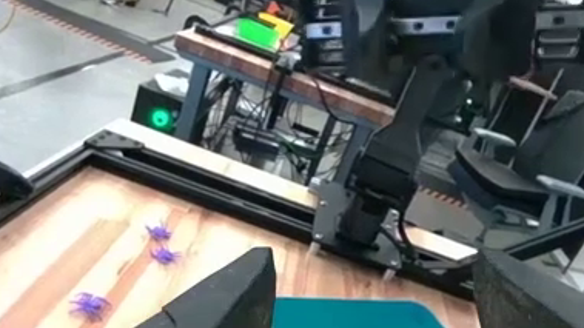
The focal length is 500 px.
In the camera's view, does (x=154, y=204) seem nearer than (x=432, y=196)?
Yes

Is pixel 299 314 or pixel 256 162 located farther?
pixel 256 162

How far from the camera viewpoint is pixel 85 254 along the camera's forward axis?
508mm

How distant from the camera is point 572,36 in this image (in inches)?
11.11

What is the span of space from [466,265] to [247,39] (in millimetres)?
1415

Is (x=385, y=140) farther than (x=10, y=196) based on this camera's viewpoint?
Yes

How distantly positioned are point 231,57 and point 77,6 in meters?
4.194

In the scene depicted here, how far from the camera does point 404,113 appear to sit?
2.032 feet

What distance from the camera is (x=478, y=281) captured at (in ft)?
0.327

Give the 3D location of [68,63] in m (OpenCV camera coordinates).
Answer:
(-1.596, -0.716, 3.760)

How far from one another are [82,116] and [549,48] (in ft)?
10.096

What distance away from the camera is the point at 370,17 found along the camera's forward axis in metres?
0.287

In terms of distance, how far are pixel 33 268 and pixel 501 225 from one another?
2316mm

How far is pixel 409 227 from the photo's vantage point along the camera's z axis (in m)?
0.799

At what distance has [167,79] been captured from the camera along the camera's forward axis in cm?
234.5

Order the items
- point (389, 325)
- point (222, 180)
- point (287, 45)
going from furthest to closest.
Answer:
point (287, 45) → point (222, 180) → point (389, 325)

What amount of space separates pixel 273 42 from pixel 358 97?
47.8 cm

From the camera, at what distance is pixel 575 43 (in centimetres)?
28.3

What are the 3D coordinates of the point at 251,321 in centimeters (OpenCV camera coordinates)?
(-0.7, 2.7, 8.4)

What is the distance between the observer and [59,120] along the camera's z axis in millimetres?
2892

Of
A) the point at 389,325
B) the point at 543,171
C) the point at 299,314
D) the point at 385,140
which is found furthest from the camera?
the point at 543,171

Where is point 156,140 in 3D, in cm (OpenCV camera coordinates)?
(-20.5, -3.4, 78.5)

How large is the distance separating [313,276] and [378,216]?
0.121 metres
